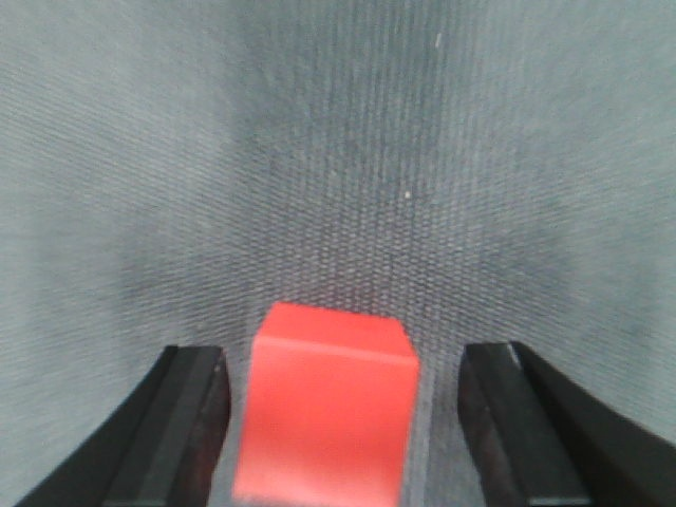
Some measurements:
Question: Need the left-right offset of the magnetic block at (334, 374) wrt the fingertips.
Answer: 1 millimetre left

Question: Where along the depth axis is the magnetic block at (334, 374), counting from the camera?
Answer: 99 millimetres

